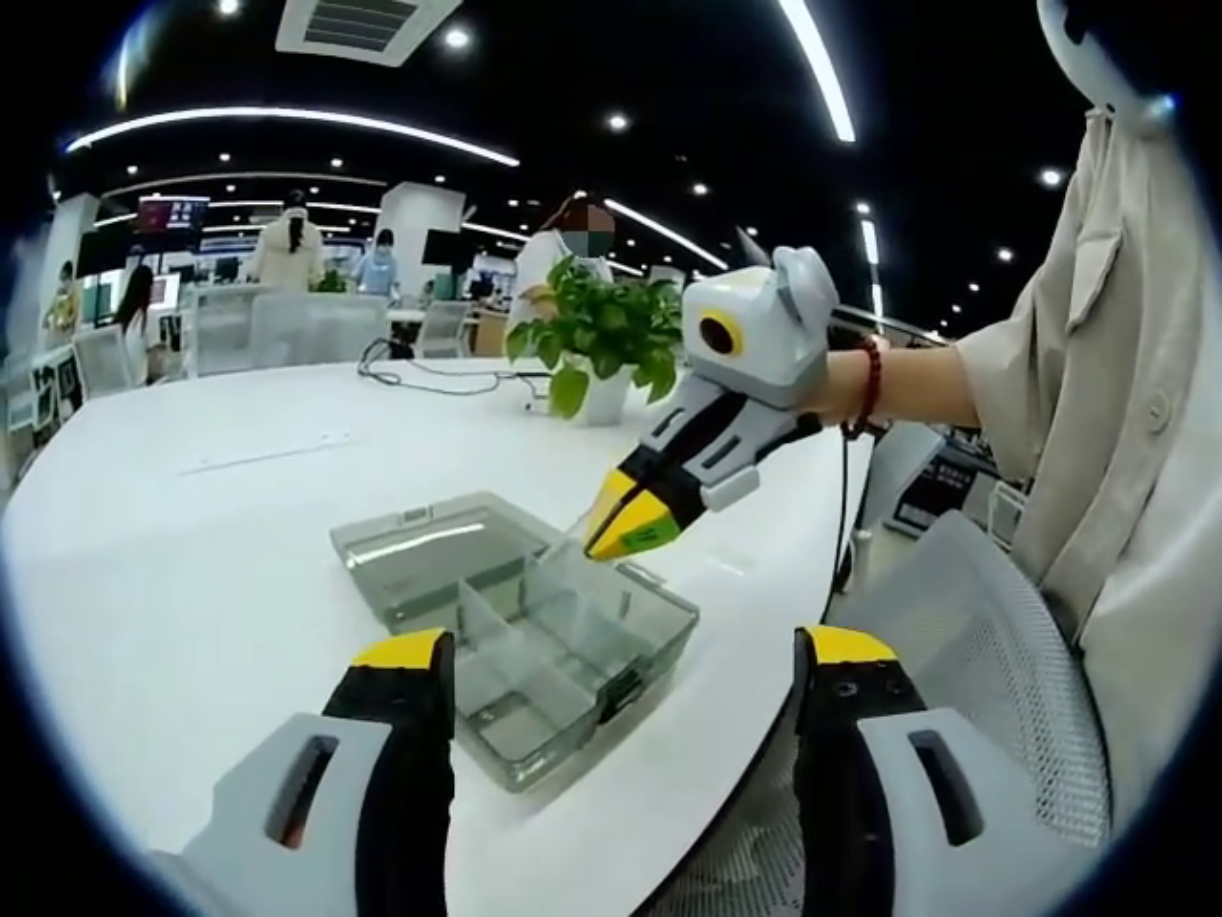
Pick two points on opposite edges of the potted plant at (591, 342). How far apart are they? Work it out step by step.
Actual size: about 28.8 cm
Edge pixels: (522, 325), (674, 364)
Size in the image = sqrt((674 - 522)^2 + (364 - 325)^2) = 157 px
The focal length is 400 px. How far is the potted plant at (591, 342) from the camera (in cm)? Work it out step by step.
Distance = focal length * actual size / size in the image = 400 * 28.8 / 157 = 73.4 cm
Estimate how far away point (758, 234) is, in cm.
468.0
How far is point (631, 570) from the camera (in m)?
0.281
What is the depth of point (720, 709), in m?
0.220
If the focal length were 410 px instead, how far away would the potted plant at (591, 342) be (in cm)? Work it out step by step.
Distance = focal length * actual size / size in the image = 410 * 28.8 / 157 = 75.2 cm
